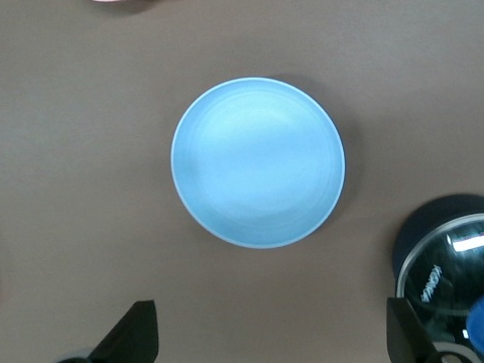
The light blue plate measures 19.9 cm across.
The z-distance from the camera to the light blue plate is 46.1 cm.
